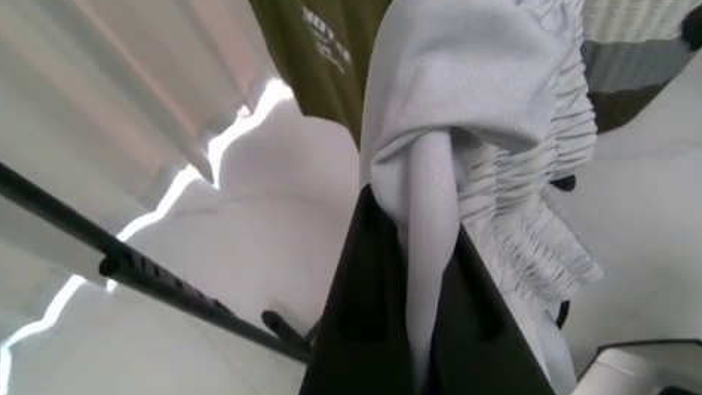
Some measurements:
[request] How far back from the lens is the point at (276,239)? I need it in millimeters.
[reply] It's roughly 1322 mm from the lens.
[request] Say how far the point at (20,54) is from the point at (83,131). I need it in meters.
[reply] Roughly 0.229 m in a straight line.
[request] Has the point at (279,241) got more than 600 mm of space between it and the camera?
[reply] yes
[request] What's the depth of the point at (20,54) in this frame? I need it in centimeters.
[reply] Somewhere near 97.1 cm.
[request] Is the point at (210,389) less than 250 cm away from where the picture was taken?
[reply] yes
